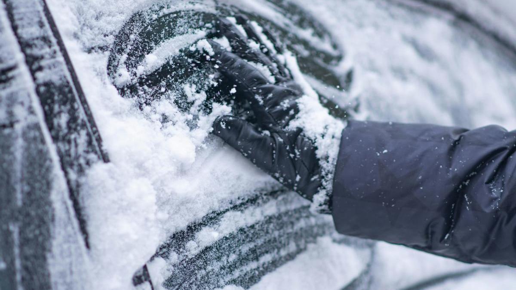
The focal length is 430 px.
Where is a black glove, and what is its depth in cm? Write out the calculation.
Position in the image: (267, 112)
Endpoints: (224, 19), (309, 199)
Apparent span = sqrt((309 - 224)^2 + (199 - 19)^2) = 199 px
Actual span ≈ 20.0 cm
Depth = focal length * actual span / apparent span = 430 * 20.0 / 199 = 43.2 cm
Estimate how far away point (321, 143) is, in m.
0.439
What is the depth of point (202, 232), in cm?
41.0
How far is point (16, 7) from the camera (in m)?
0.350
